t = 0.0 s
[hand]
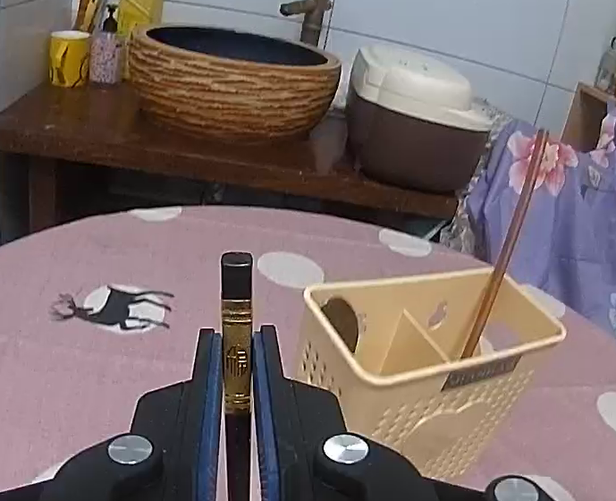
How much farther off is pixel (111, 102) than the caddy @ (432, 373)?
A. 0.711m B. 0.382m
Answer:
A.
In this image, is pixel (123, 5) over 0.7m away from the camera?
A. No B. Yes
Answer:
B.
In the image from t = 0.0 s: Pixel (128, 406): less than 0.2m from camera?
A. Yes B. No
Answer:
B.
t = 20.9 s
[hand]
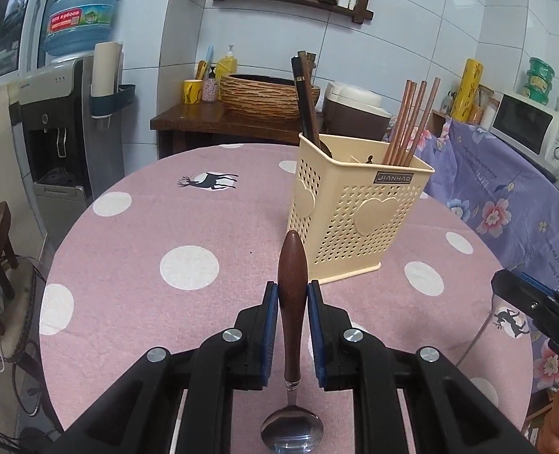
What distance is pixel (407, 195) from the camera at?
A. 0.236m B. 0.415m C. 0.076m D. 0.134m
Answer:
A.
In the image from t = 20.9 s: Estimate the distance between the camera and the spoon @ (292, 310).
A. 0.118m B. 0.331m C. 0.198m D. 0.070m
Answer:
A.
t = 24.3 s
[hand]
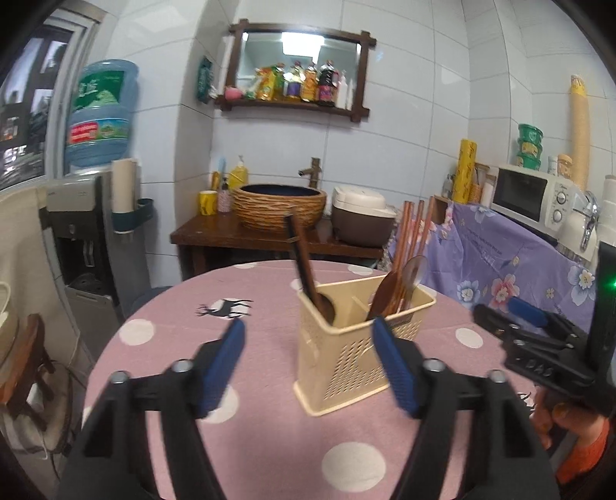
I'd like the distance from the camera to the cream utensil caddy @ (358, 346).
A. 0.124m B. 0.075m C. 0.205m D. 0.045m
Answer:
C.
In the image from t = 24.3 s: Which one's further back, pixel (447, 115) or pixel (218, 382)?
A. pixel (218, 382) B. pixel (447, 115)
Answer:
B.
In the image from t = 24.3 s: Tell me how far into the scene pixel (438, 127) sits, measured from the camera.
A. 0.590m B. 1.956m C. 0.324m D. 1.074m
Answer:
D.
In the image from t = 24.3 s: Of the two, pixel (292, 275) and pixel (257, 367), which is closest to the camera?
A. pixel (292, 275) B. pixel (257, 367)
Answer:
B.
